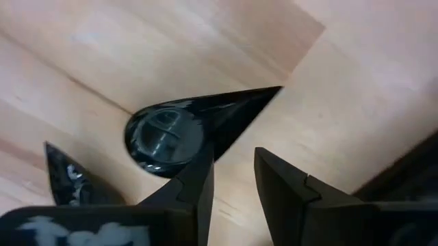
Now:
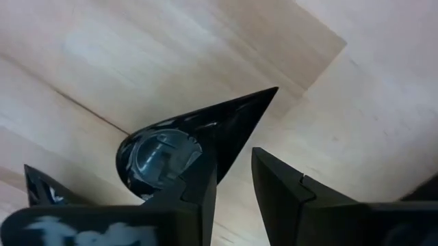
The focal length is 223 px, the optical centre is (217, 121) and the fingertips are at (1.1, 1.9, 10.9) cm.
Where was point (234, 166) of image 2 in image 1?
[233, 148]
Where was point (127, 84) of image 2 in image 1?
[131, 70]
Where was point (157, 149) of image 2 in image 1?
[161, 127]
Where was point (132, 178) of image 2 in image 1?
[136, 151]
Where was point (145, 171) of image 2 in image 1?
[149, 146]
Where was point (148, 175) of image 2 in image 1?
[152, 149]
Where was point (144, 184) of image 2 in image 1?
[148, 158]
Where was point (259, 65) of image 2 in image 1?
[248, 51]
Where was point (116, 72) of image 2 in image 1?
[122, 60]
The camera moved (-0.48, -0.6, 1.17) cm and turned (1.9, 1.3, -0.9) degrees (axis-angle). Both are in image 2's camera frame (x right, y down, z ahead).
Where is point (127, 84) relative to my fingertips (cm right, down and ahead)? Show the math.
Same point in image 1: (131, 70)
Lens distortion: small
With the camera's turn undone = (131, 70) rotated by (-1.9, -1.3, 0.9) degrees = (127, 76)
Parallax in y = 76 - 84 = -8 px, too small to triangulate
Estimated depth ~ 10.3 cm
Right of the camera = (x - centre x) * depth / focal length = (127 - 217) * 10.3 / 223 = -4.2 cm
Down from the camera = (y - centre y) * depth / focal length = (84 - 121) * 10.3 / 223 = -1.7 cm
From the fingertips = (right, down, depth) - fingertips = (-4.2, -1.7, 10.3) - (1.1, 1.9, 10.9) = (-5.3, -3.6, -0.6) cm
Between the fingers? no
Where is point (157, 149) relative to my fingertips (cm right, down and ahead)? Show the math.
Same point in image 1: (161, 127)
Lens distortion: small
With the camera's turn undone = (161, 127) rotated by (-1.9, -1.3, 0.9) degrees = (155, 134)
Parallax in y = 134 - 149 = -15 px
Pixels from centre = 134 - 121 = 13 px
Depth = (focal length * move down - pixels from centre * move ahead) / parallax = (223 * (-0.6) - 13 * 1.17) / (-15) = (-133.8 - 15.21) / (-15) = -149.01 / (-15) = 9.9 cm
Right of the camera = (x - centre x) * depth / focal length = (157 - 217) * 9.9 / 223 = -2.7 cm
Down from the camera = (y - centre y) * depth / focal length = (149 - 121) * 9.9 / 223 = 1.2 cm
From the fingertips = (right, down, depth) - fingertips = (-2.7, 1.2, 9.9) - (1.1, 1.9, 10.9) = (-3.8, -0.7, -1.0) cm
Between the fingers? maybe
